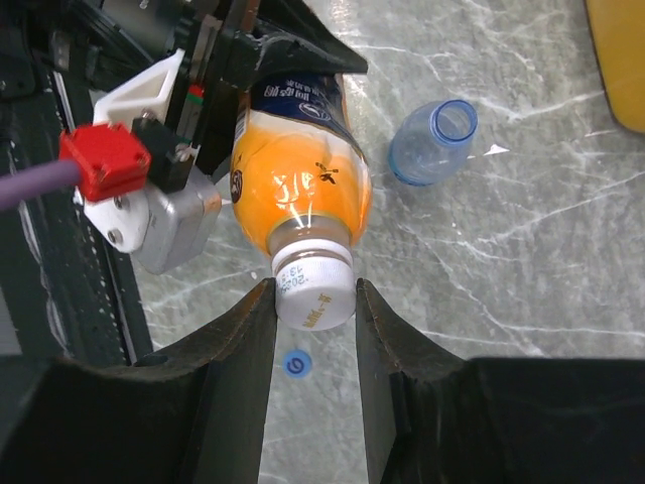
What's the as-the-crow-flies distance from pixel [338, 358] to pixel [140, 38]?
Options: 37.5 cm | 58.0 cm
37.5 cm
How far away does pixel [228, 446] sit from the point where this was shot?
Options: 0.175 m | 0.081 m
0.081 m
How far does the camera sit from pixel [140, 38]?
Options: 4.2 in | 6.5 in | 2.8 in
6.5 in
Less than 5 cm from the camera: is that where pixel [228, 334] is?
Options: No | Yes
No
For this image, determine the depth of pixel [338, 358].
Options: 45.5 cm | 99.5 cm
45.5 cm
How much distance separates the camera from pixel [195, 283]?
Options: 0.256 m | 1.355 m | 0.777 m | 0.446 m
0.446 m
